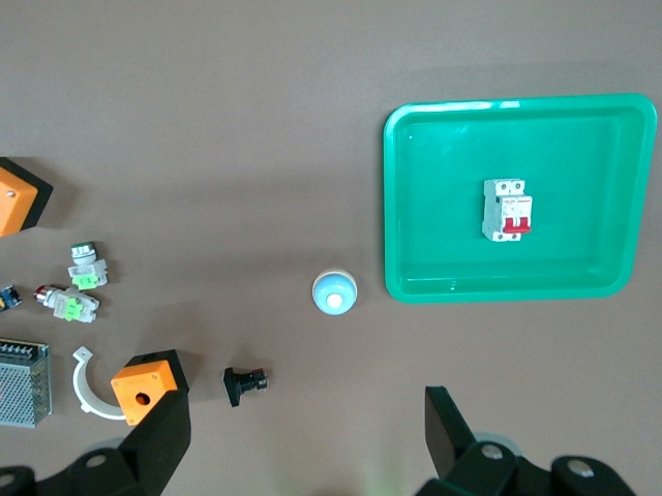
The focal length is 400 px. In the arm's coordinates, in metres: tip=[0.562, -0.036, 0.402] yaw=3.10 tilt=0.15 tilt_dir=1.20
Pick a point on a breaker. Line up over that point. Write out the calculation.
Breaker: pixel (507, 217)
Spot straight below the gripper: (336, 219)
Gap right in the picture ≈ 0.209 m
Gap up in the picture ≈ 0.013 m
Picture right, in the arm's axes = (cos(yaw), sin(yaw)) = (cos(3.10), sin(3.10)) = (-0.999, 0.042)
Picture up, in the arm's axes = (-sin(yaw), cos(yaw)) = (-0.042, -0.999)
Move = gap right × picture right + gap up × picture up = 0.209 × (-0.999, 0.042) + 0.013 × (-0.042, -0.999) = (-0.209, -0.004) m
New position = tip + move = (0.562, -0.036) + (-0.209, -0.004) = (0.353, -0.040) m
Distance to move = √((-0.209)² + (-0.004)²) = 0.209 m
Lined up before moving (within 0.02 m)? 0.209 ≥ 0.02, so no
